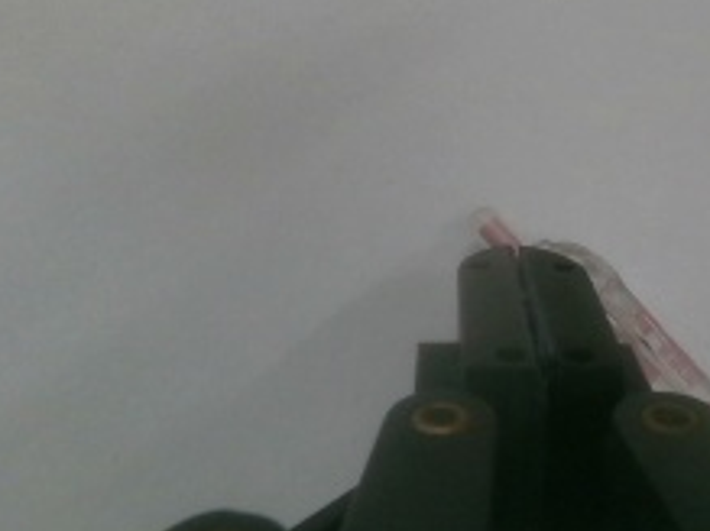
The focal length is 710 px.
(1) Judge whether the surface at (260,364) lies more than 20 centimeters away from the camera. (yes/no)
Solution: no
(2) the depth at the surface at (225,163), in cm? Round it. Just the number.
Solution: 13
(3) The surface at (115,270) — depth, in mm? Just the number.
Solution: 126
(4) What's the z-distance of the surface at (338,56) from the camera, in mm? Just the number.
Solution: 142
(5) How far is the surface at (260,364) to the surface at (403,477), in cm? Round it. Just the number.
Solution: 6
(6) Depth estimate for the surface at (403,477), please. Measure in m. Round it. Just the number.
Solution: 0.06
